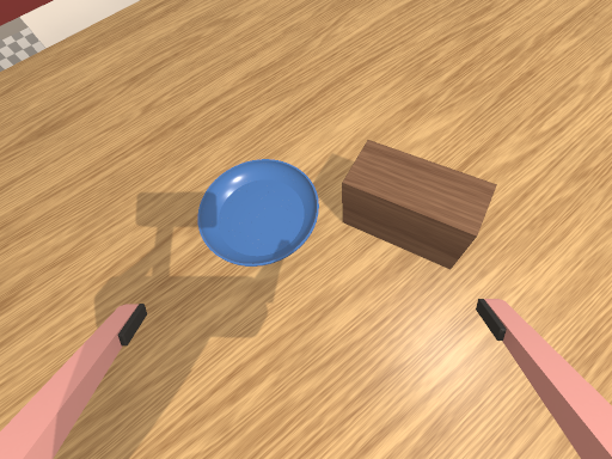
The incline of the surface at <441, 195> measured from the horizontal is 0 degrees.
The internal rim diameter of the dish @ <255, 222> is 4.8 in.
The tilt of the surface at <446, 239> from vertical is 0 degrees.
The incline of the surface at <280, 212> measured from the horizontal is 0 degrees.
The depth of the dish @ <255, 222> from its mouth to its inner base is 0.6 in.
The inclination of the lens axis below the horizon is 63 degrees.
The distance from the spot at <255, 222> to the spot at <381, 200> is 5.5 in.
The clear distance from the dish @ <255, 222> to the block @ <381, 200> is 0.9 in.
